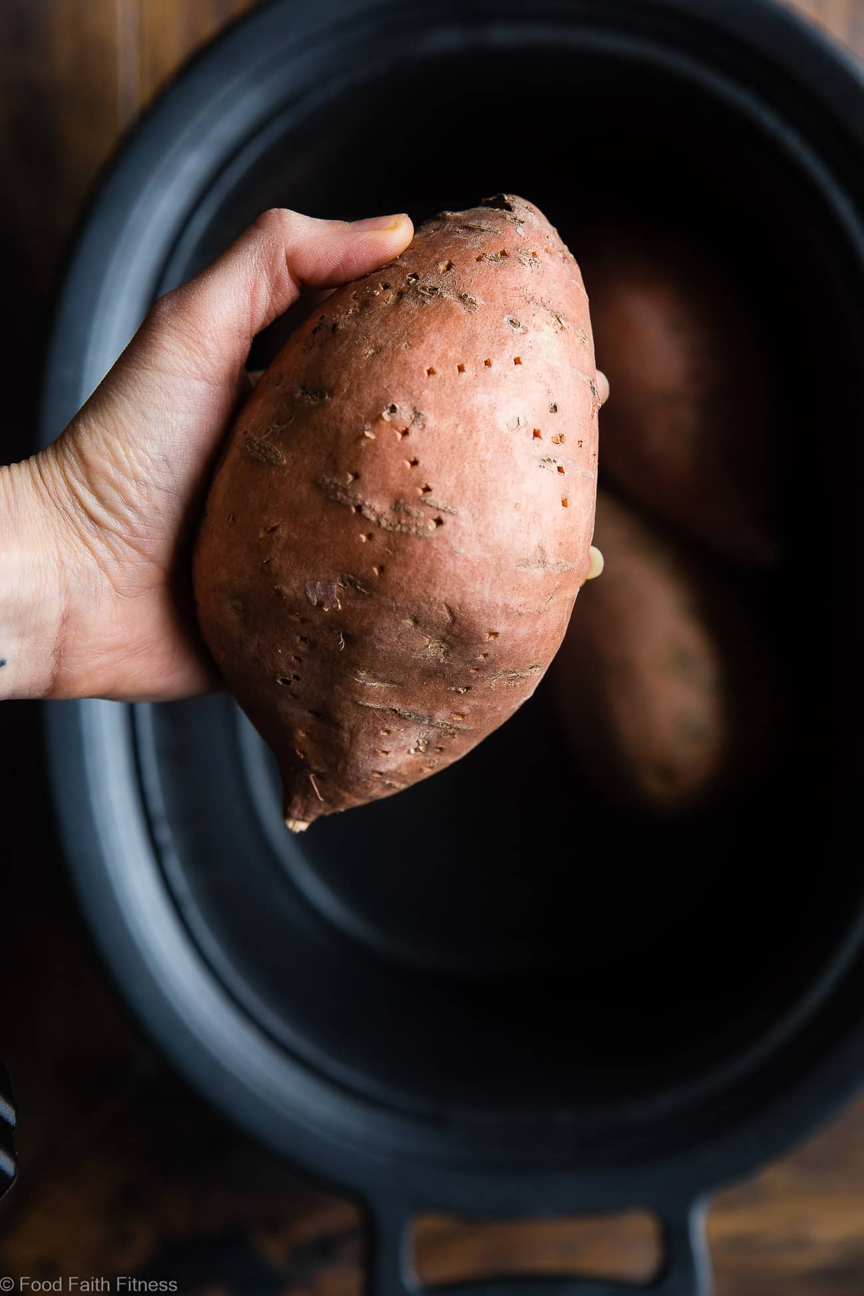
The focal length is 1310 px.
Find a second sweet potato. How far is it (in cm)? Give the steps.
Location: (664, 673)
Opposite edges: (613, 496), (698, 805)
Apparent size = √((698 − 613)² + (805 − 496)²) = 320 px
True size ≈ 10.9 cm
Depth = focal length × true size ÷ apparent size = 1310 × 10.9 ÷ 320 = 44.6 cm
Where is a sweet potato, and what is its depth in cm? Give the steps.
Location: (407, 507)
Opposite edges: (298, 829), (510, 196)
Apparent size = √((510 − 298)² + (829 − 196)²) = 668 px
True size ≈ 14.6 cm
Depth = focal length × true size ÷ apparent size = 1310 × 14.6 ÷ 668 = 28.6 cm
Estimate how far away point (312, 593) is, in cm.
28.5
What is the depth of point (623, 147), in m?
0.43
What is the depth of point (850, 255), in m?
0.40
